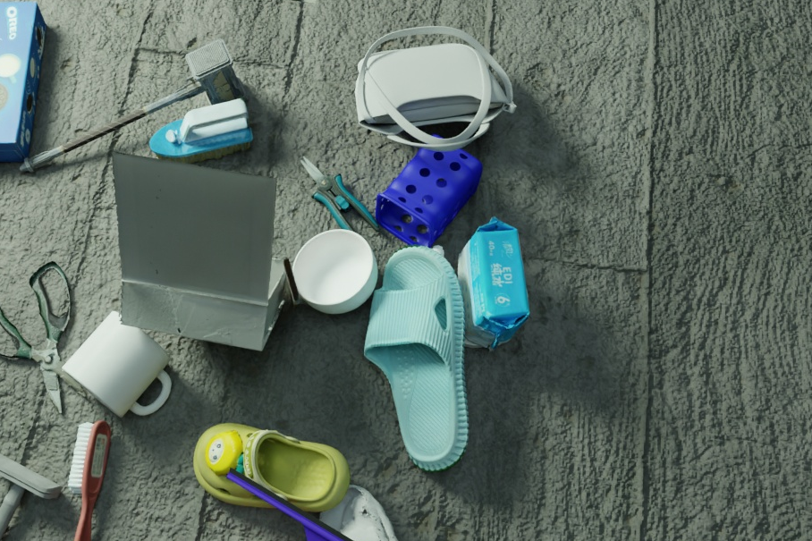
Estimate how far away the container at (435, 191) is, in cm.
104.1
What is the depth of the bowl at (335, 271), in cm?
101.6
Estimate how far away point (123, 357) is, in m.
0.94
